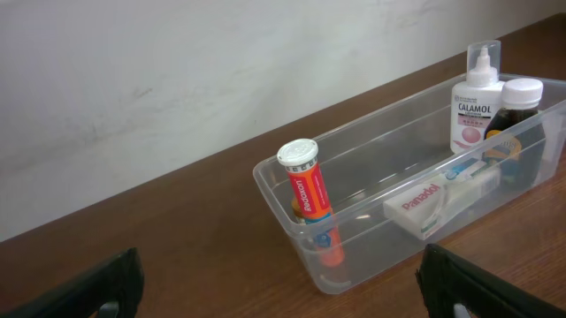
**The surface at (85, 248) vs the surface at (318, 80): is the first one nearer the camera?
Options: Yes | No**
Yes

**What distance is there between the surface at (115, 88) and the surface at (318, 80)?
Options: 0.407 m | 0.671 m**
0.407 m

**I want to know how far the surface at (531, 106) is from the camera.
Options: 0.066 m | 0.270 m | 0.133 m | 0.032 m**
0.270 m

